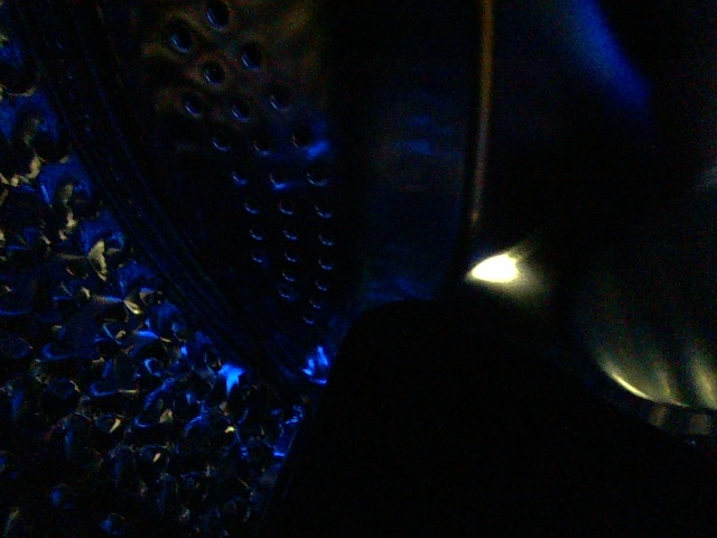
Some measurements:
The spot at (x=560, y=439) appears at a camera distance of 45 millimetres.
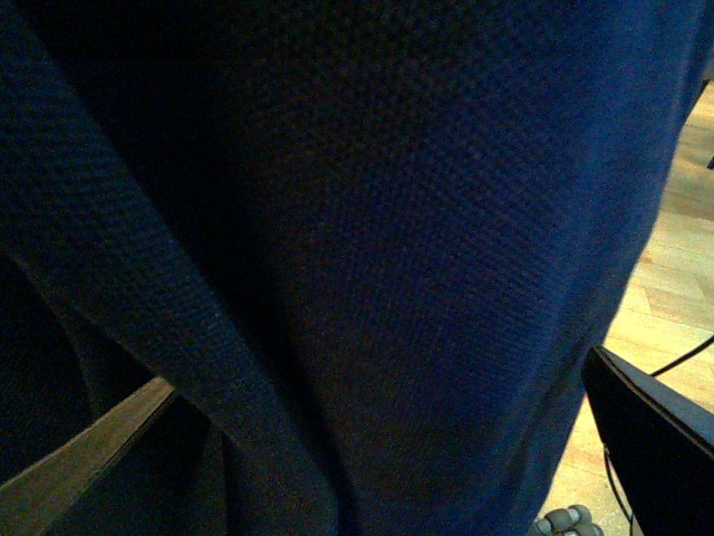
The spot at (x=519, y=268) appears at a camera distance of 65 millimetres.
